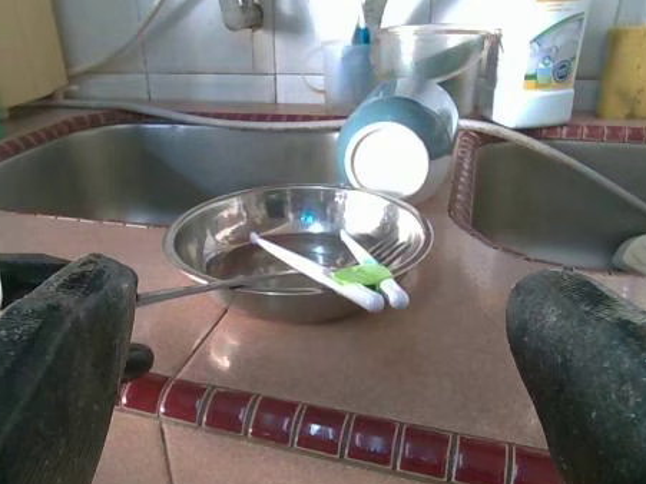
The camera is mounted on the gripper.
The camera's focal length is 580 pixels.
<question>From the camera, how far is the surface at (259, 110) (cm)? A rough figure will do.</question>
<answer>71cm</answer>
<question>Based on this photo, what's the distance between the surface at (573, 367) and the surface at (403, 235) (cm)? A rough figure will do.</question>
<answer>24cm</answer>
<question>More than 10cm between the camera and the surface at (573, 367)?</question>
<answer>no</answer>
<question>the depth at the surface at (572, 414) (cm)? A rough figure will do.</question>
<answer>8cm</answer>
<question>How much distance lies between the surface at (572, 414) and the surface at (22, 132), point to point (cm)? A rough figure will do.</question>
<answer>70cm</answer>
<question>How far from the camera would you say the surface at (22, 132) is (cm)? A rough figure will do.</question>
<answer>65cm</answer>
